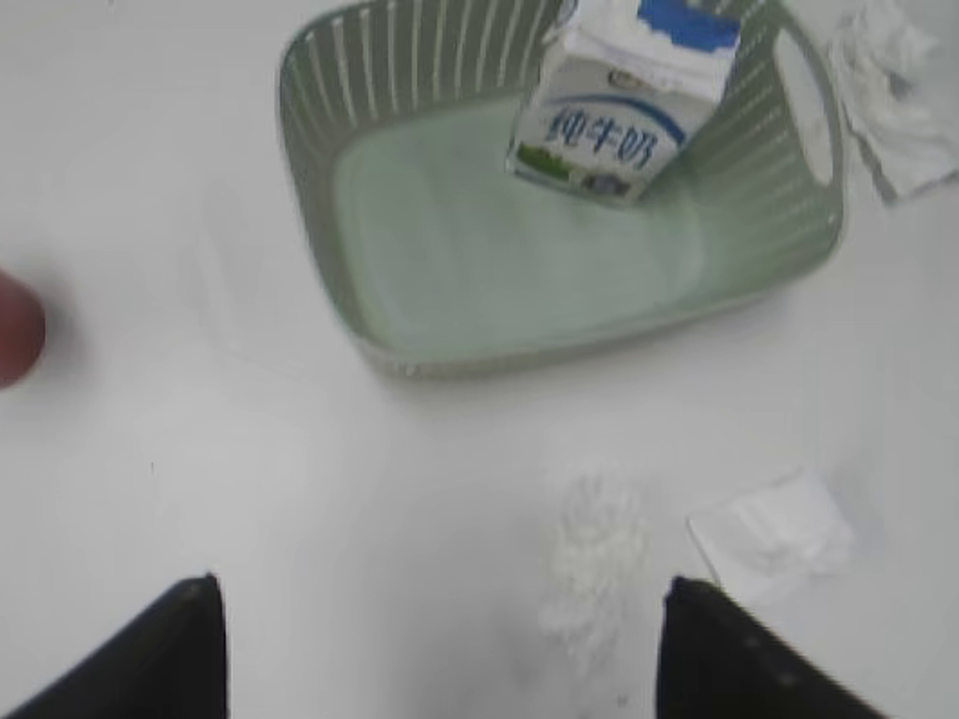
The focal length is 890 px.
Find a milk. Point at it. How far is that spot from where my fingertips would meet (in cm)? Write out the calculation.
Where the fingertips would meet: pixel (442, 666), depth ≈ 12.0 cm
Milk: pixel (633, 76), depth ≈ 34.2 cm
Ahead = object depth − fingertip depth = 34.2 − 12.0 = 22.2 cm
Right of the fingertips ≈ 7.8 cm
Down from the fingertips ≈ -16.1 cm
Distance = √(ahead² + right² + down²) = √(22.2² + 7.8² + (-16.1)²) = 28.5 cm
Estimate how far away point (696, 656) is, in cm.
10.4
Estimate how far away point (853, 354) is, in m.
0.44
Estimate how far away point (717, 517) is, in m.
0.42
